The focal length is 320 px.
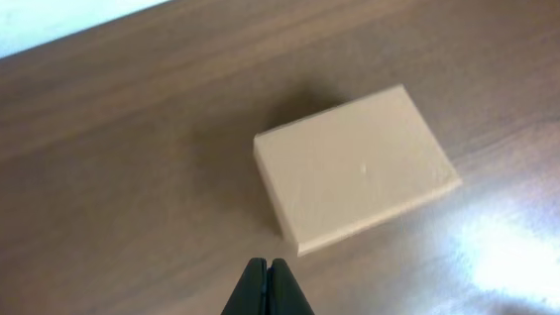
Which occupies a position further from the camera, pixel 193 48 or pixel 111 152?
pixel 193 48

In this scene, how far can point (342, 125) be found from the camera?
1.241 feet

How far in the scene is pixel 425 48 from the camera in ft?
1.718

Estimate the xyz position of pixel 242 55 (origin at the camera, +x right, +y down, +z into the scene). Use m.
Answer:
(-0.057, -0.154, 0.488)

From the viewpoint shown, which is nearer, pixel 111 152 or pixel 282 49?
pixel 111 152

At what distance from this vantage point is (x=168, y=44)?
47.9 cm

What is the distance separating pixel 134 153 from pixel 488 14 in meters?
0.613

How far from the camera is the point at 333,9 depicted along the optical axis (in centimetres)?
51.7

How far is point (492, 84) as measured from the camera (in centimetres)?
52.6

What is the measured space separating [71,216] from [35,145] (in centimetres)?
11.3

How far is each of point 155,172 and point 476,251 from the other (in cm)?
48.1

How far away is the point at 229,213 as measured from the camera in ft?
1.470

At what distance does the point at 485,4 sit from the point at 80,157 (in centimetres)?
68.6

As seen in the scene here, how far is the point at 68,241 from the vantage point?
419mm

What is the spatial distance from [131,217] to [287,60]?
12.61 inches

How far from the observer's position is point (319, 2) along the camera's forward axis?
51.7 cm

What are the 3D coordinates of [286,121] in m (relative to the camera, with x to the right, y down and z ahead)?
(0.010, -0.053, 0.478)

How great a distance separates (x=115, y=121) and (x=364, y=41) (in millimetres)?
396

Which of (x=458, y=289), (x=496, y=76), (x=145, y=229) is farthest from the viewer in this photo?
(x=496, y=76)

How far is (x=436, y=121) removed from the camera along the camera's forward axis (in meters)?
0.504

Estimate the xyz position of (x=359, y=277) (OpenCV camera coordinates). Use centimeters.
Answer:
(11.1, 17.0, 45.3)

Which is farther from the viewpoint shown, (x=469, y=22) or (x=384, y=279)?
(x=469, y=22)

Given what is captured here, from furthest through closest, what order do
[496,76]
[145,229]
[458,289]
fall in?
[496,76] > [458,289] > [145,229]
